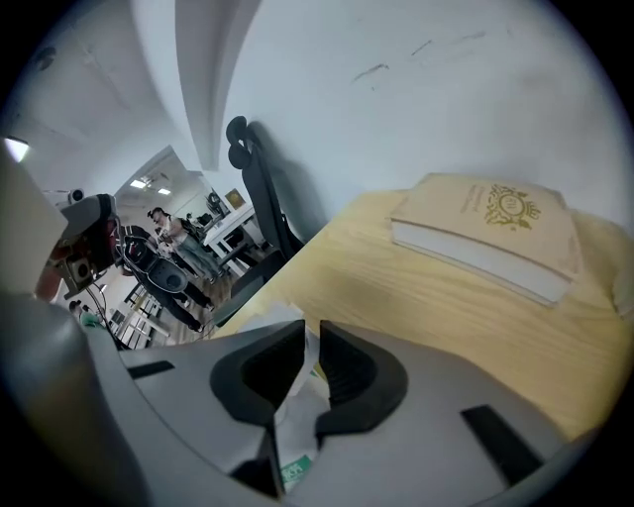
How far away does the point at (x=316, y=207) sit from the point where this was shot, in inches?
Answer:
I'd estimate 25.9 in.
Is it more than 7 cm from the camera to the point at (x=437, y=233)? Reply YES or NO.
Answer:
YES
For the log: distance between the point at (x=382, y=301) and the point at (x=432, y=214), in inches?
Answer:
4.8 in
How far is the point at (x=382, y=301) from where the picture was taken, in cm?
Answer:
16.1 cm from the camera.
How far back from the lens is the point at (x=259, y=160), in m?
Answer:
Depth: 0.422 m.
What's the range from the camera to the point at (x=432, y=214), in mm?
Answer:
I'd estimate 152 mm.
